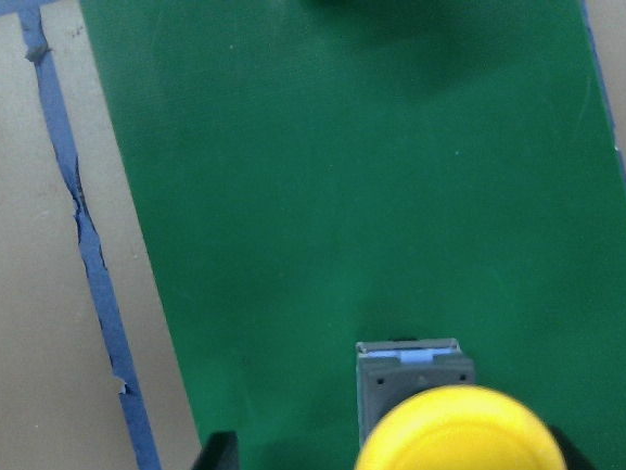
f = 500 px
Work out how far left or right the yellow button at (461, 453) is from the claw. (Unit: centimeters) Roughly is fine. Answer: right: 1
